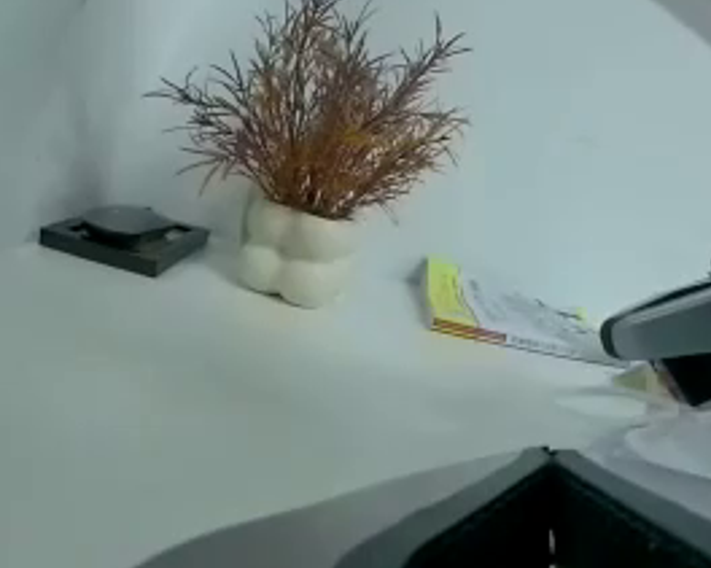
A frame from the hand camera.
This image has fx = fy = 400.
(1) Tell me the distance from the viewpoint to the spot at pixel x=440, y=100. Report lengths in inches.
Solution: approx. 20.3 in
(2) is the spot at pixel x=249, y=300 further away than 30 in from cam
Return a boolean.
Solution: false
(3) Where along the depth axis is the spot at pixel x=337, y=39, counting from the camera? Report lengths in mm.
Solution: approx. 295 mm
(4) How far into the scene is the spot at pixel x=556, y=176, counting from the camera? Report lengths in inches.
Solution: approx. 21.3 in
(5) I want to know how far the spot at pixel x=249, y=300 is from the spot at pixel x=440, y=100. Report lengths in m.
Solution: approx. 0.351 m
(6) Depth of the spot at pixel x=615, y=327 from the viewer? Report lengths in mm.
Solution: approx. 183 mm
